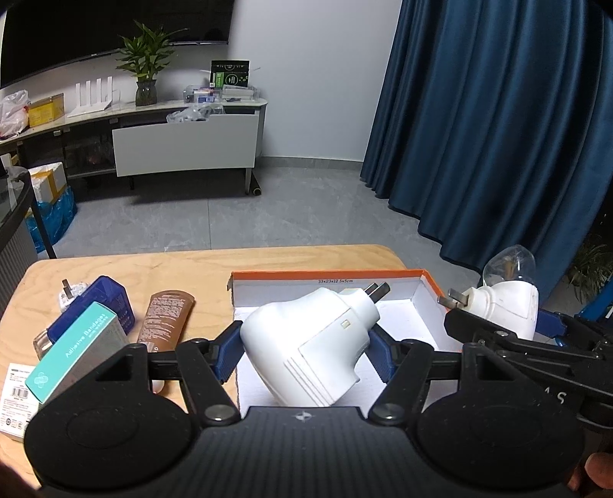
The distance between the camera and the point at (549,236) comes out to 71.1 centimeters.
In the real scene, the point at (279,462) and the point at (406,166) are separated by 152.1 centimeters, point to point.
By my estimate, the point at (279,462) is 4.4 centimeters from the camera.
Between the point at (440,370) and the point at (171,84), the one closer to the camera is the point at (440,370).
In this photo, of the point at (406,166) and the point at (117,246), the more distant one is the point at (406,166).
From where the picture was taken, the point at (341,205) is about 144.1 centimeters away.
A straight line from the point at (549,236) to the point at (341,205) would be 100.4 centimeters long.
